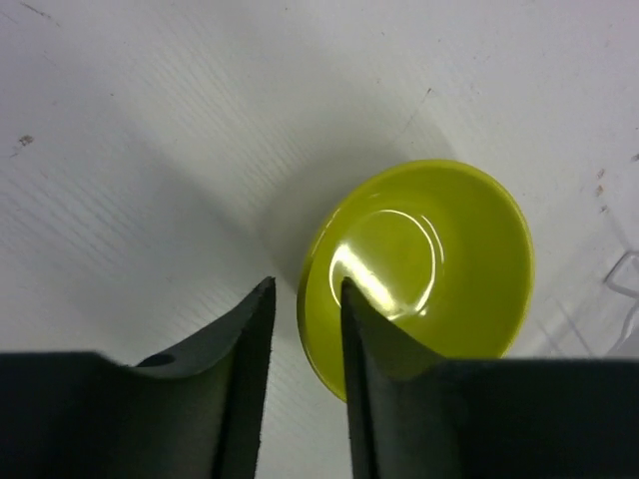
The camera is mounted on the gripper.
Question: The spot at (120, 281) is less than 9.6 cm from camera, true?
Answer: no

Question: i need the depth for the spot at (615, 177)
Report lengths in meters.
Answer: roughly 0.26 m

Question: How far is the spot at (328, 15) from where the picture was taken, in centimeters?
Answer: roughly 18 cm

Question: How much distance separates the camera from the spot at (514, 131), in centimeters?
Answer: roughly 22 cm

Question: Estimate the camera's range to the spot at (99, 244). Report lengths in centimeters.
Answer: roughly 17 cm

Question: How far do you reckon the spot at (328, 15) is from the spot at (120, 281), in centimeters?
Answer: roughly 16 cm

